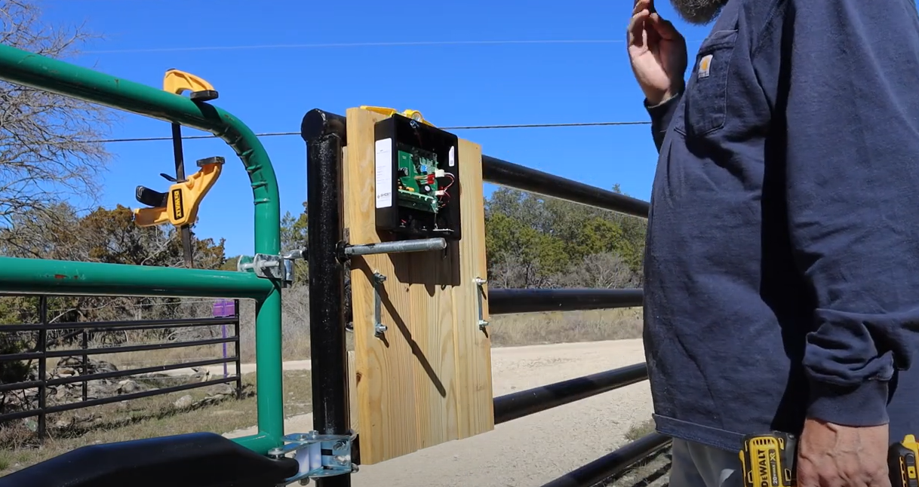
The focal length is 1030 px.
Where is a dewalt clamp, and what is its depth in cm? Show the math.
Pixel: (196, 93)
Edges: (185, 71), (185, 264)
Size in the image = 264 - 71 = 193 px
Real size ≈ 30.9 cm
Depth = focal length · real size / size in the image = 1030 · 30.9 / 193 = 164.9 cm
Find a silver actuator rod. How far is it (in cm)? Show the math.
Pixel: (397, 246)
Edges: (345, 251), (446, 243)
Size in the image = √((446 - 345)² + (251 - 243)²) = 101 px
Real size ≈ 16.8 cm
Depth = focal length · real size / size in the image = 1030 · 16.8 / 101 = 171.3 cm
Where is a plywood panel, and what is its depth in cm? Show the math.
Pixel: (418, 320)
Edges: (382, 117), (426, 445)
Size in the image = √((426 - 382)² + (445 - 117)²) = 331 px
Real size ≈ 59.6 cm
Depth = focal length · real size / size in the image = 1030 · 59.6 / 331 = 185.5 cm
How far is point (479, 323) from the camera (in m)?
2.024
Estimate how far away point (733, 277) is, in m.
1.541
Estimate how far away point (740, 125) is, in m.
1.543
